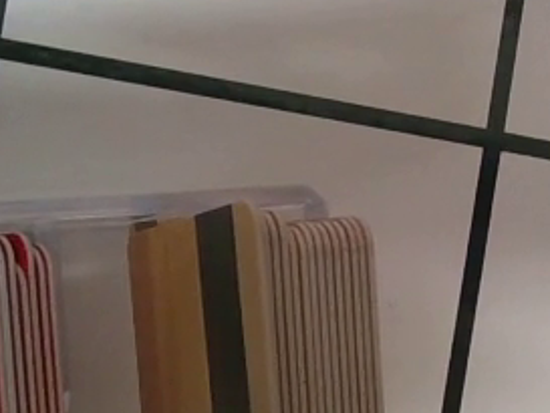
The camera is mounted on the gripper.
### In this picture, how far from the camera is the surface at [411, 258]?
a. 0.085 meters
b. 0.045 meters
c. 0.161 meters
c

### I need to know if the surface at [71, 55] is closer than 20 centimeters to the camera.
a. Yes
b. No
a

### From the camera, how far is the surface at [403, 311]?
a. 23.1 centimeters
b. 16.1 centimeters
b

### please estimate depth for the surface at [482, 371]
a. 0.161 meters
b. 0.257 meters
a

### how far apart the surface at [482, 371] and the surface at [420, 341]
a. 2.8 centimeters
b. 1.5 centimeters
b

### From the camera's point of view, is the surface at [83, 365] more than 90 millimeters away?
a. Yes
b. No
a

